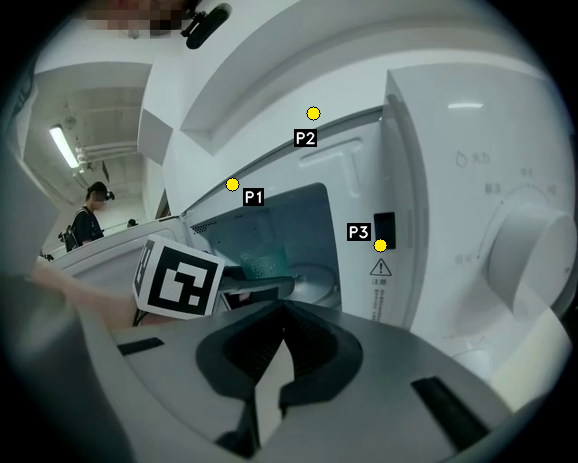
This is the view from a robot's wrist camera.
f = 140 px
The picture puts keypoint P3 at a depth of 70 millimeters.
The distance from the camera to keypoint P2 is 302 millimeters.
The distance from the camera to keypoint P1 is 127 millimeters.
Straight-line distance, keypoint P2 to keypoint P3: 403 millimeters.
